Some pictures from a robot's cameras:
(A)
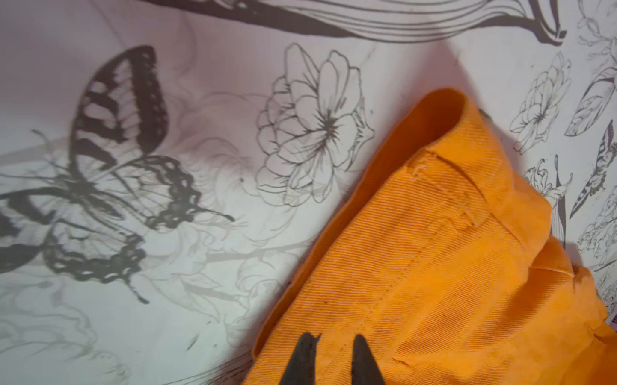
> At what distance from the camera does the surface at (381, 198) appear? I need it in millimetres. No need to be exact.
About 132 mm.
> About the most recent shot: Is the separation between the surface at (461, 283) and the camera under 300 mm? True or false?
True
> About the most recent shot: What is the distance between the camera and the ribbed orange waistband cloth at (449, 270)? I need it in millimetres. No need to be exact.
164 mm, roughly.
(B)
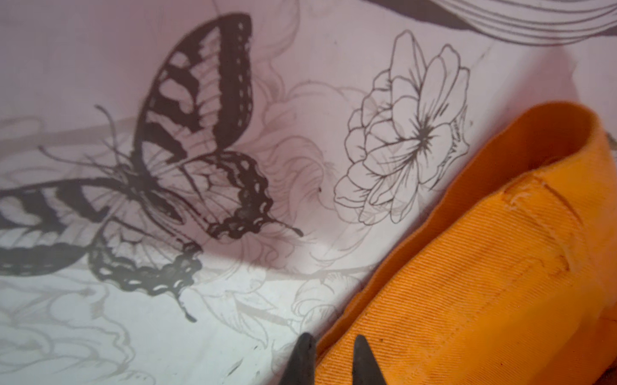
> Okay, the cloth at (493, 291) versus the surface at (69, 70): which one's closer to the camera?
I'd say the surface at (69, 70).
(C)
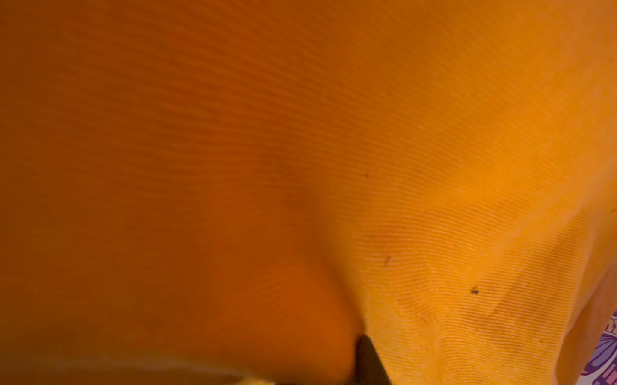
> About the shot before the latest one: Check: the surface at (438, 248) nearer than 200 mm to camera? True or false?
True
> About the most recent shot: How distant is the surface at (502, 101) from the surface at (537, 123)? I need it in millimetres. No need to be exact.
Roughly 17 mm in a straight line.
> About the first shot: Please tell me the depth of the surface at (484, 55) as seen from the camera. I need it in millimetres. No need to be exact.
About 147 mm from the camera.
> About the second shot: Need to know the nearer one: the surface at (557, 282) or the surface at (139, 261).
The surface at (139, 261), by the look of it.
